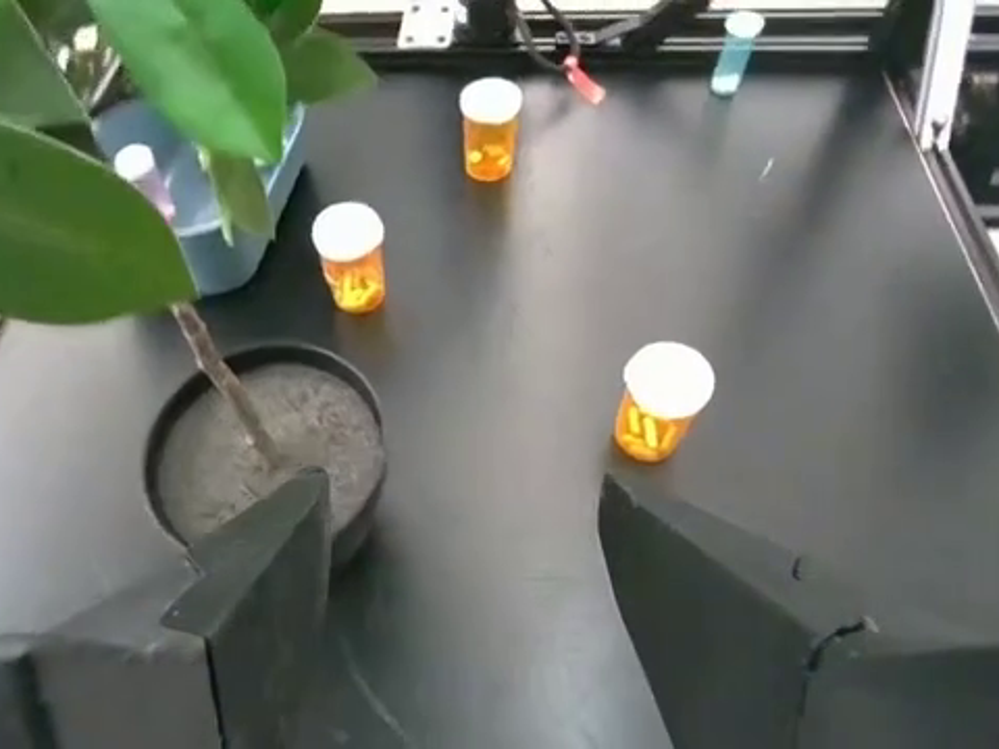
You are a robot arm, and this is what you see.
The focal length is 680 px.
Depth estimate for the white cap near <667, 371>, please.
A) 74.0 cm B) 37.2 cm
B
Say whether the arm needs to shift left or right to align with the white cap near <667, 371>.
A) right B) left
A
Quick one: fingertip distance to the plant pot near <209, 477>?
A) 16.0 cm B) 25.2 cm
B
